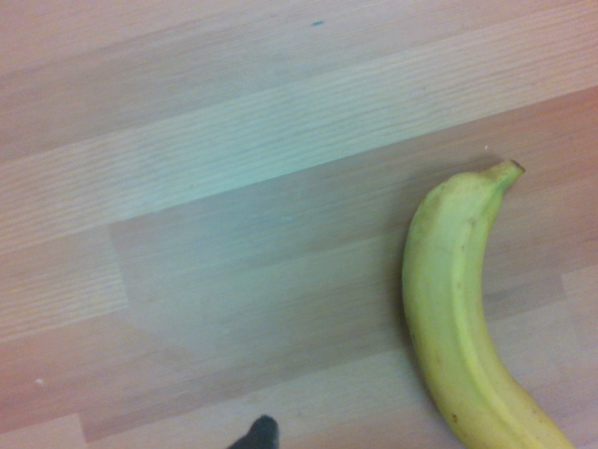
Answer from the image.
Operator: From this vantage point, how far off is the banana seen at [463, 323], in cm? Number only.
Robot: 22.5
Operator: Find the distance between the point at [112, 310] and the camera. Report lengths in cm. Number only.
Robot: 25.4
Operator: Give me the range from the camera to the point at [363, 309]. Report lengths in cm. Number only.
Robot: 25.6
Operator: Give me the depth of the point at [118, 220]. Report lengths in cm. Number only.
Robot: 25.5
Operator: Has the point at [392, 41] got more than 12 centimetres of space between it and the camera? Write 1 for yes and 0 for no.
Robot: 1
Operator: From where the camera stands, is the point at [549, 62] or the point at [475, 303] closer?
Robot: point at [475, 303]
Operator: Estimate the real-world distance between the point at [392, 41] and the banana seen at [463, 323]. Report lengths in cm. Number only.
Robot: 13.0
